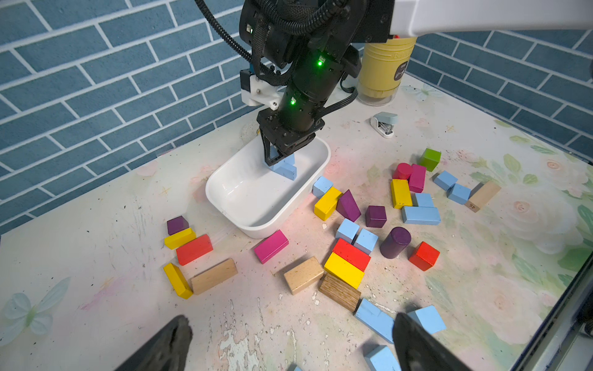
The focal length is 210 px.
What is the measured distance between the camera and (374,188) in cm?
44.1

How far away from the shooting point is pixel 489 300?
32.1cm

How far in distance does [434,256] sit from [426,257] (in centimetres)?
1.3

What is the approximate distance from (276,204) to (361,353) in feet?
0.887

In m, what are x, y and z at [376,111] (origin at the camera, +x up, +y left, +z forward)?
(0.225, -0.241, 0.575)

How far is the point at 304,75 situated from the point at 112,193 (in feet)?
1.654

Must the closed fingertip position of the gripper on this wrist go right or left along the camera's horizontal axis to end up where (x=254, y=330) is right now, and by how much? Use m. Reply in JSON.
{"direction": "left", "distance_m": 0.055}

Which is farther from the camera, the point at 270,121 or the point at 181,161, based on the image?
the point at 181,161

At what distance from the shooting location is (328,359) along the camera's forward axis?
0.295 m

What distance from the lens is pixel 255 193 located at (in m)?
0.449

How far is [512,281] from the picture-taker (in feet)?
1.094

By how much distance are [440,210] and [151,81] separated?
64.3cm

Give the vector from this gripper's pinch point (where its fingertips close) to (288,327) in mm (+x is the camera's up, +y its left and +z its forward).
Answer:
(-134, 1, 222)

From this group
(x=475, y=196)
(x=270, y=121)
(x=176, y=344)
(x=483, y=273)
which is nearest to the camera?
(x=176, y=344)

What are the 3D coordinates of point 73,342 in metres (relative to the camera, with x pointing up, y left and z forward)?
(-0.212, 0.342, 0.326)

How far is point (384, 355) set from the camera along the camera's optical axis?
278mm

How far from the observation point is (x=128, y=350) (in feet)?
1.036

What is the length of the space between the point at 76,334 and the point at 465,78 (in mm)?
1044

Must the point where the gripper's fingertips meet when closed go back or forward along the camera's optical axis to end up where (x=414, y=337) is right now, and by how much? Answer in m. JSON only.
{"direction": "back", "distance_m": 0.020}

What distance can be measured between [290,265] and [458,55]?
2.370ft

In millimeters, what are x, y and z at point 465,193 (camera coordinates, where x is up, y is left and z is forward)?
(9, -345, 405)

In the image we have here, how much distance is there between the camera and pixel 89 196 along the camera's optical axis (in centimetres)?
47.8

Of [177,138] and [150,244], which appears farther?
[177,138]

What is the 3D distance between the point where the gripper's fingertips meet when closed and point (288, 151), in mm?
235

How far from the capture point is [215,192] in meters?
0.409

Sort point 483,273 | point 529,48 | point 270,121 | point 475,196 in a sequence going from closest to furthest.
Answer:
1. point 270,121
2. point 483,273
3. point 475,196
4. point 529,48

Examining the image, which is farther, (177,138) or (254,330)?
(177,138)
